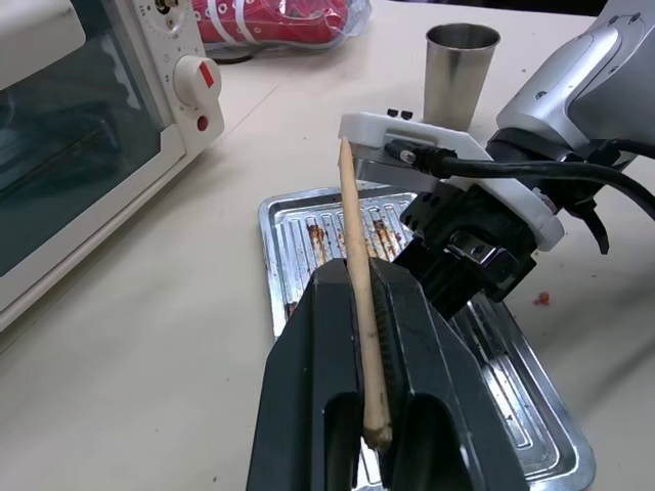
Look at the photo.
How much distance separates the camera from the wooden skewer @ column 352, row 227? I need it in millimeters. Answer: about 104 mm
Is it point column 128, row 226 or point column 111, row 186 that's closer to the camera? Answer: point column 111, row 186
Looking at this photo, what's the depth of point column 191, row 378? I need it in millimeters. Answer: about 226 mm
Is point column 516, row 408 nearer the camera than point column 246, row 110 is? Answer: yes
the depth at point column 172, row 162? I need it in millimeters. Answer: about 309 mm
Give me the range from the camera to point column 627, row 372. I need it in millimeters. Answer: about 212 mm
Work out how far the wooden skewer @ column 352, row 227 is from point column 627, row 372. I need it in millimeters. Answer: about 204 mm
